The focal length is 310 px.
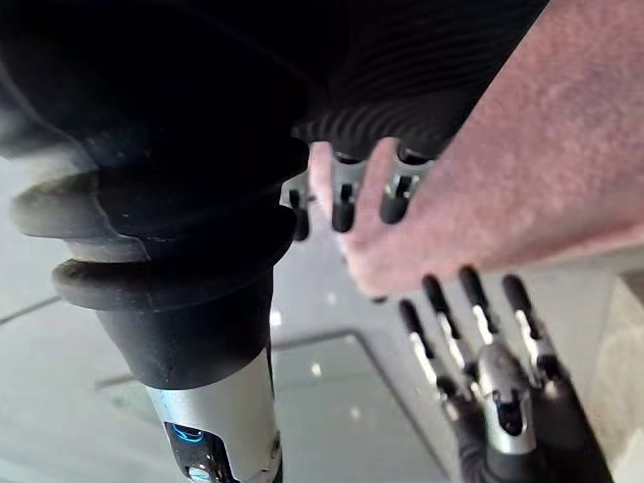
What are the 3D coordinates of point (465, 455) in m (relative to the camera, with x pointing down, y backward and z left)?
(0.162, -0.228, -0.108)

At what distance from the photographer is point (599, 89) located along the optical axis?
0.198m

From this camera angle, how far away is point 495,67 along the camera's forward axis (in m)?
0.076

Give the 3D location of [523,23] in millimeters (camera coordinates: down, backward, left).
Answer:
(-45, -66, -42)

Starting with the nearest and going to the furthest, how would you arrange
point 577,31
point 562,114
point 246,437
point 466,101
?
1. point 466,101
2. point 246,437
3. point 577,31
4. point 562,114

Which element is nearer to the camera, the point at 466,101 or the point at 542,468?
the point at 466,101

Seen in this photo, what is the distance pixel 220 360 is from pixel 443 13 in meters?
0.098

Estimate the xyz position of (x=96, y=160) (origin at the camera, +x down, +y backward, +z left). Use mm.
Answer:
(-13, -50, 37)

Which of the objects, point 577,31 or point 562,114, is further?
point 562,114

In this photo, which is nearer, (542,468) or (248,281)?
(248,281)

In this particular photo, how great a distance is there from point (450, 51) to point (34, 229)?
9.5 centimetres

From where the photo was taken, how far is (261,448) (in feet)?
0.382

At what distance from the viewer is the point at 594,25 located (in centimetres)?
17.8

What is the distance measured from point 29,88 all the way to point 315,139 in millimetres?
71

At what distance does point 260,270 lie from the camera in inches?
2.91

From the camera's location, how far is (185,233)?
0.196 ft

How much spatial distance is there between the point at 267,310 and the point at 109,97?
0.072 metres

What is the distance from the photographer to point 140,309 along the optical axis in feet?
0.214

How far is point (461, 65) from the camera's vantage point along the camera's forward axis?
2.80 inches

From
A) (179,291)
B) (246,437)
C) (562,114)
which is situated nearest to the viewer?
(179,291)

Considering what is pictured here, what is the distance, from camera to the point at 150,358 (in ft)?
0.274

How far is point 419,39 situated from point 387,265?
0.874 feet

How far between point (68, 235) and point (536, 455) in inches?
10.99
